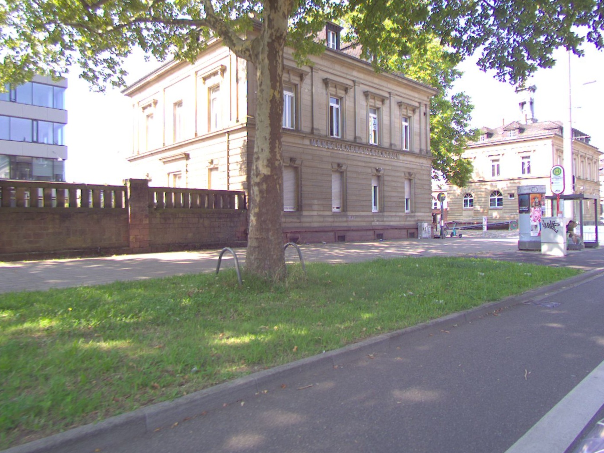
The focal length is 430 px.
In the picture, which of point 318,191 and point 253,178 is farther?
point 318,191

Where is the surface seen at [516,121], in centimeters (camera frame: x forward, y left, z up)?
(5260, -2526, 1198)

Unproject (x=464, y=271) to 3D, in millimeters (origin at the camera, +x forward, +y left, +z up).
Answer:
(10846, -3932, -1044)

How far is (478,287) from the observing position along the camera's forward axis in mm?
8260

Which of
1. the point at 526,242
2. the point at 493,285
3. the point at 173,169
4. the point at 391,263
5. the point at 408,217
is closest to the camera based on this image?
the point at 493,285

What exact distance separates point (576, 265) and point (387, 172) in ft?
46.2

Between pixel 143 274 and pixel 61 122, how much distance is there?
1652 inches

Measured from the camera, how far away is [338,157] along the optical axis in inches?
895

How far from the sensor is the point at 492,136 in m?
54.1

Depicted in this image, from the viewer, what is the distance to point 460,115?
3779cm

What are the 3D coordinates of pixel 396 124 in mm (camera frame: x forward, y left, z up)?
(26650, -5748, 6047)

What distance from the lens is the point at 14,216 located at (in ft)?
40.3

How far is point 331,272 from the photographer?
9.82m

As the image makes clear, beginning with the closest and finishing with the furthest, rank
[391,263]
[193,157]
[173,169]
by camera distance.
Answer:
1. [391,263]
2. [193,157]
3. [173,169]

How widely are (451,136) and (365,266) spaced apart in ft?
104

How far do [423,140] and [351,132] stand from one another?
7.36 m

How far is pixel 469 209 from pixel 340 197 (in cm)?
3790

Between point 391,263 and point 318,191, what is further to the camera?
point 318,191

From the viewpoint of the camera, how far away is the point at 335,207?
75.8 ft

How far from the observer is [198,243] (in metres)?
16.7

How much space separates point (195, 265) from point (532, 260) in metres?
10.2

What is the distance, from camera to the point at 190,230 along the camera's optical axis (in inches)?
652
